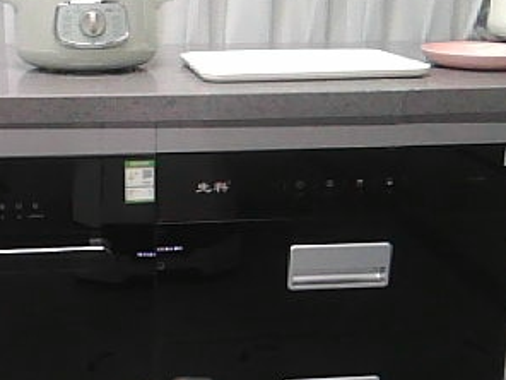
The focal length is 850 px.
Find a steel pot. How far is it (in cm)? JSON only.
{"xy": [76, 26], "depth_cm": 132.6}
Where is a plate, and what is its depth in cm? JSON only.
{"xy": [470, 55], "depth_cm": 139.6}
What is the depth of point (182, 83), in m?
1.306
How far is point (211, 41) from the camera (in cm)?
183.0
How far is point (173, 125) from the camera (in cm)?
123.3
